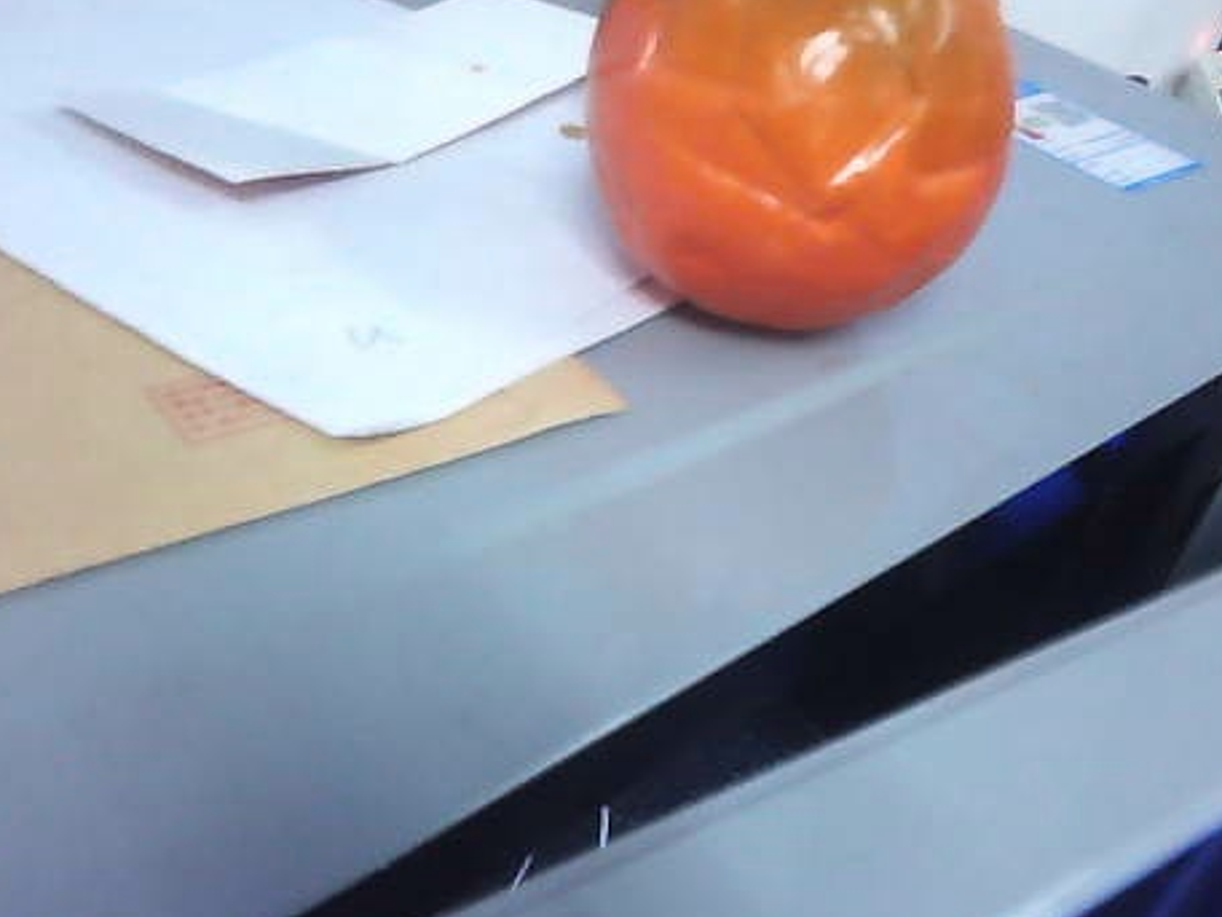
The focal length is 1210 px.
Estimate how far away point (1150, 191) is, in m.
0.321
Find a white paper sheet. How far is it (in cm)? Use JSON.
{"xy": [309, 213], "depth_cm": 23.2}
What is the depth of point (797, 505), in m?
0.193
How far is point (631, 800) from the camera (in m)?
0.162
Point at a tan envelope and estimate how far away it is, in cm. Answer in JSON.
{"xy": [14, 424], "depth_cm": 17.1}
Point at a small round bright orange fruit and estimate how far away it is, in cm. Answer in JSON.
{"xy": [794, 100], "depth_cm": 18.6}
